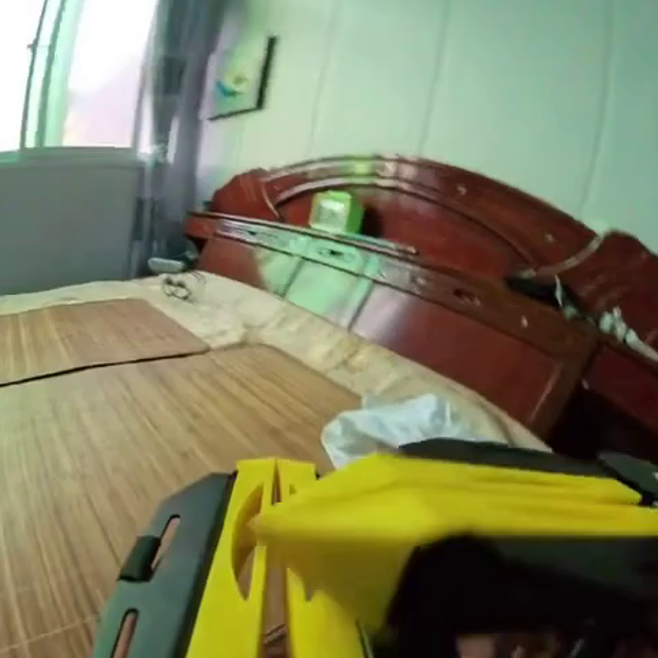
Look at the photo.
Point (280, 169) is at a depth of 6 ft.
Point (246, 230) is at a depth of 6 ft.
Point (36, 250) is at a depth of 6 ft.
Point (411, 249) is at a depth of 4 ft.
